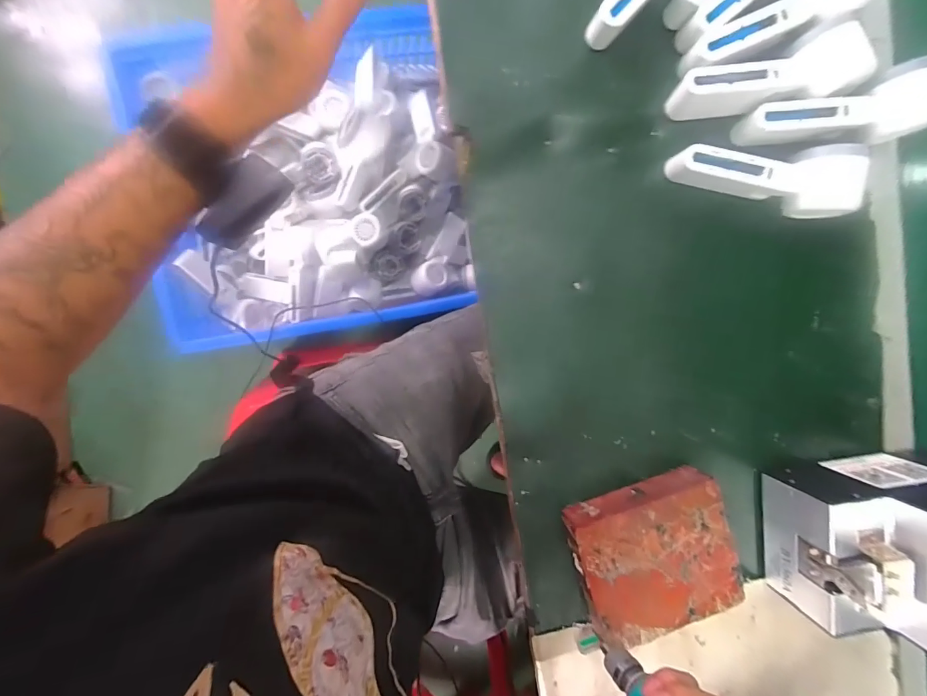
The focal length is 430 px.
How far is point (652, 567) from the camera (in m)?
0.391
